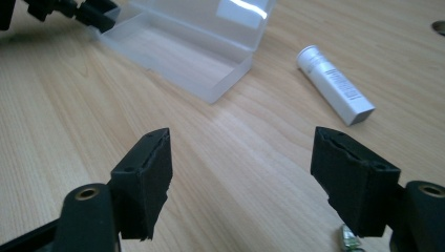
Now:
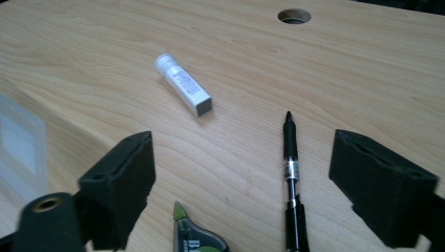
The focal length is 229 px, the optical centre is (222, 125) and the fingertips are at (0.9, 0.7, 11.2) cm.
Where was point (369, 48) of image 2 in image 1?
out of view
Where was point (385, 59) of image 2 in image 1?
out of view
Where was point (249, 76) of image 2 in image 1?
[404, 91]
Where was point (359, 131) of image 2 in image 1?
out of view
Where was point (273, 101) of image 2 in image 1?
[441, 129]
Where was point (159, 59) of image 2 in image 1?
[304, 50]
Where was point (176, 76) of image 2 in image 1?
[329, 73]
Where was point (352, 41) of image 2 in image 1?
out of view
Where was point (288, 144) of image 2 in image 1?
out of view
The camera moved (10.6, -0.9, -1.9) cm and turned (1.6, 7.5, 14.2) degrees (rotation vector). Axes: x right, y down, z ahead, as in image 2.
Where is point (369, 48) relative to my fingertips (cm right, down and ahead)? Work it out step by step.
Same point in image 1: out of view, so can't triangulate
Estimated depth ≈ 28.2 cm
Right of the camera ≈ 18.4 cm
Down from the camera ≈ -9.6 cm
Offset = (right, down, depth) - fingertips = (18.4, -9.6, 28.2) - (0.9, 0.7, 11.2) = (17.5, -10.3, 17.0) cm
Between the fingers? no
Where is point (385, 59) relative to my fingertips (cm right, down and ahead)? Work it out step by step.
Same point in image 1: out of view, so can't triangulate
Estimated depth ≈ 26.7 cm
Right of the camera ≈ 19.3 cm
Down from the camera ≈ -7.8 cm
Offset = (right, down, depth) - fingertips = (19.3, -7.8, 26.7) - (0.9, 0.7, 11.2) = (18.4, -8.5, 15.5) cm
Between the fingers? no
